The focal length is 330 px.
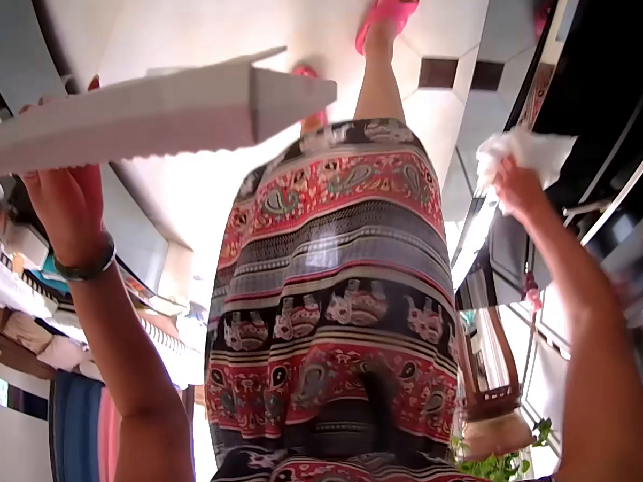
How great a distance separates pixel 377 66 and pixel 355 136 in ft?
0.739

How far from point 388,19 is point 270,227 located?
0.500 meters

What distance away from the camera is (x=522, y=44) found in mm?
593

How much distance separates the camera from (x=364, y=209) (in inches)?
16.20

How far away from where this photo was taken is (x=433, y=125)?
0.830 m

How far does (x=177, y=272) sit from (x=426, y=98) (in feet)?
3.954

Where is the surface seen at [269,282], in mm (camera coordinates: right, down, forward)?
(-73, 59, 455)

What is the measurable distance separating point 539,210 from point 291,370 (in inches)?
18.15

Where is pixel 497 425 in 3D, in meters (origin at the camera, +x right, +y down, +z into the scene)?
(0.618, 0.737, 0.987)

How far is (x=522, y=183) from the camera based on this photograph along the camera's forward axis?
48.5 cm

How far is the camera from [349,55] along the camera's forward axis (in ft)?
2.308

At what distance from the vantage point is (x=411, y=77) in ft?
2.480

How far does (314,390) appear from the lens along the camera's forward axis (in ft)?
1.183

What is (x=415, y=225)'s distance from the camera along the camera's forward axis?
1.350 ft

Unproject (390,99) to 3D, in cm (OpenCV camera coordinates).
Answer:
(12.0, -25.7, 55.3)

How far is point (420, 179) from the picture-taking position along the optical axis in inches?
17.53

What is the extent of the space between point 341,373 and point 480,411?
0.987 meters
